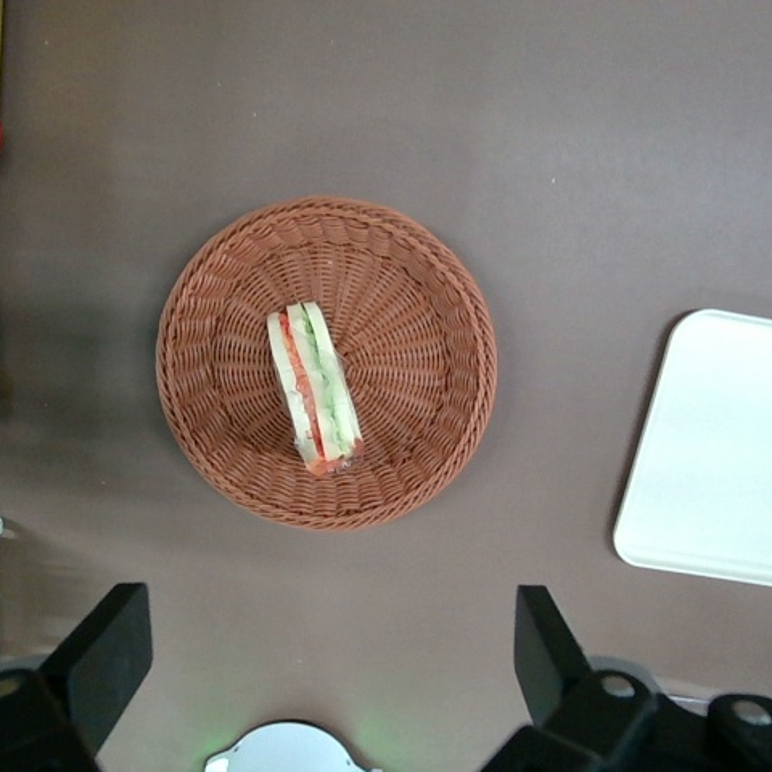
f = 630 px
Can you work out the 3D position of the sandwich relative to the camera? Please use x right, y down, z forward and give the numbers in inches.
(-1.7, 1.2, 19.1)
